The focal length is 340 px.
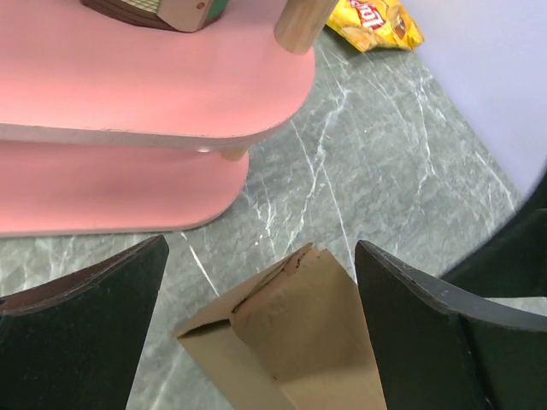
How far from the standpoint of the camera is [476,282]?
22.2cm

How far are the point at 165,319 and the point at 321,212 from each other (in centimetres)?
22.9

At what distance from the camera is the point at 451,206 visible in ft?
1.78

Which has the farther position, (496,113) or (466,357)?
(496,113)

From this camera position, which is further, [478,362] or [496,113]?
[496,113]

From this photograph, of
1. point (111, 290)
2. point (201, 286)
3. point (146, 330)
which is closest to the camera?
point (111, 290)

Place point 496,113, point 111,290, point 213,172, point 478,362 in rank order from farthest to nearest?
1. point 496,113
2. point 213,172
3. point 111,290
4. point 478,362

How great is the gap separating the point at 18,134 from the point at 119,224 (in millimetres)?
164

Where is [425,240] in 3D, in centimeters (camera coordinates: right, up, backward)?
(22.6, -4.9, -49.2)

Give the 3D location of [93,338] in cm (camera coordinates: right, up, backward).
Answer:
(-4.9, -3.6, -9.1)

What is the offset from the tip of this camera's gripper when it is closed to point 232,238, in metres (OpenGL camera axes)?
(-0.040, -0.018, -0.231)

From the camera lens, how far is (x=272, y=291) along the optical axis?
164 millimetres

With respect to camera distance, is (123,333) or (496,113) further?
(496,113)

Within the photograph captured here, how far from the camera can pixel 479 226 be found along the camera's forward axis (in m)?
0.55

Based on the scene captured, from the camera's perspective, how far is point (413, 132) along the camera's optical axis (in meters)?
0.58

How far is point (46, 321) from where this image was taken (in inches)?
2.86

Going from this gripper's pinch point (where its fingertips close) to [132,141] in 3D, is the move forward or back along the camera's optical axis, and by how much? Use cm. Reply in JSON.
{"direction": "forward", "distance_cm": 3.2}

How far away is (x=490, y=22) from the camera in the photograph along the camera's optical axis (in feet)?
1.97

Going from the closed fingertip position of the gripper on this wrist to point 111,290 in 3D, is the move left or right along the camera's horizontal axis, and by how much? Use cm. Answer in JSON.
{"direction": "left", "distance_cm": 4.3}

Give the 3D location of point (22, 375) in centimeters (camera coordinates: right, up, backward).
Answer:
(-5.1, -3.4, -6.7)

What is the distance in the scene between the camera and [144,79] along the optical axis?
187mm

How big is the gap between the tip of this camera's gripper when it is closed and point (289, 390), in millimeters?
76

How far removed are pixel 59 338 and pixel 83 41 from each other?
0.555 ft

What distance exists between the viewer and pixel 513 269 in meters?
0.22

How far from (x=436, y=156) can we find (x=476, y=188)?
0.10m

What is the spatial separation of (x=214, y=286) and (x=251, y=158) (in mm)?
170

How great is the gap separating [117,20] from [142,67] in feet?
0.12
